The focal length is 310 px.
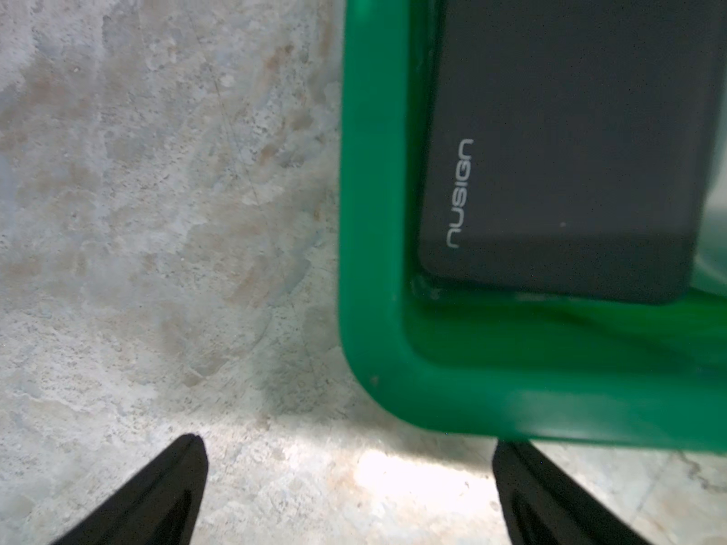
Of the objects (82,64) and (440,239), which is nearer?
(440,239)

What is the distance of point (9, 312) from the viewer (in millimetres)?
133

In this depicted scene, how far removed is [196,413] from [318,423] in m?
0.052

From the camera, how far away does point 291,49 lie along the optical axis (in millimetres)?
116

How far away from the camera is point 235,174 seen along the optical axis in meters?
0.120

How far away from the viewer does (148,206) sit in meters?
0.124

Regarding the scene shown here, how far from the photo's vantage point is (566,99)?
84 millimetres

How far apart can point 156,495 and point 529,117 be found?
13.0 cm

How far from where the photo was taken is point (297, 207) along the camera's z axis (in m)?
0.118

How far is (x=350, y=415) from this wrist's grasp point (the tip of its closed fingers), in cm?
2.3

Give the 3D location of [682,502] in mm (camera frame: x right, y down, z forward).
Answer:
(108, 73, 107)

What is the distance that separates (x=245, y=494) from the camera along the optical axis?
12.3 cm

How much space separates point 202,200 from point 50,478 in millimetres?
141

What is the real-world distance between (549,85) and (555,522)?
0.331 feet

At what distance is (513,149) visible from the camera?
0.086 meters

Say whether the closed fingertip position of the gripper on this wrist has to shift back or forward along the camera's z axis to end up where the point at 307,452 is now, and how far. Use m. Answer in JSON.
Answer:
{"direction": "forward", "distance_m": 0.025}

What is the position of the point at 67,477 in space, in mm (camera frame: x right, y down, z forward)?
(-135, 87, 132)

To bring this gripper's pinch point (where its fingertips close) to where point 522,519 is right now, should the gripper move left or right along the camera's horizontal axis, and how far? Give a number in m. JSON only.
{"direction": "right", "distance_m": 0.047}

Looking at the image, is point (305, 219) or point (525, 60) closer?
point (525, 60)

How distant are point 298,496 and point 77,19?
8.20 inches

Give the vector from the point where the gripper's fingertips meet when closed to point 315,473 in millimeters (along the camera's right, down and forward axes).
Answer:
(-15, 24, 25)

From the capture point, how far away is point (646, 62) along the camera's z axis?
0.266 feet

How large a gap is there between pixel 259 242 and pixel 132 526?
8.5 cm

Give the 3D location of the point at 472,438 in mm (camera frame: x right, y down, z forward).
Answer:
(40, 57, 114)

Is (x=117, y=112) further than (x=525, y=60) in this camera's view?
Yes
